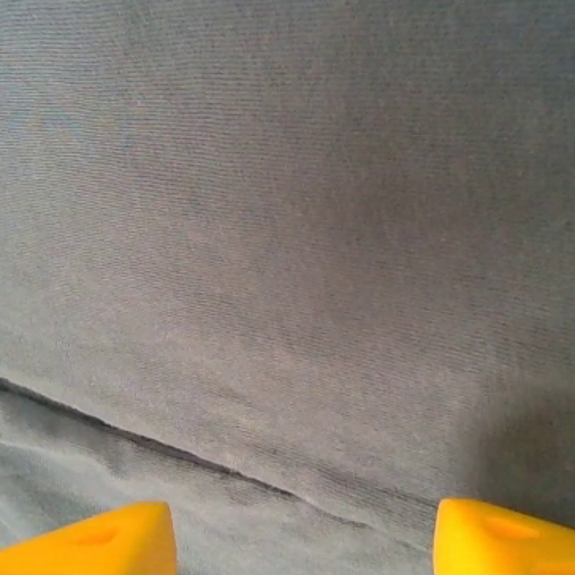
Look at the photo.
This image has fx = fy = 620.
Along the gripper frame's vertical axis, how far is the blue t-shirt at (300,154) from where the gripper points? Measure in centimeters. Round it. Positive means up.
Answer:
5
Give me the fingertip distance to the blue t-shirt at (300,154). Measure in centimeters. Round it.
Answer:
6
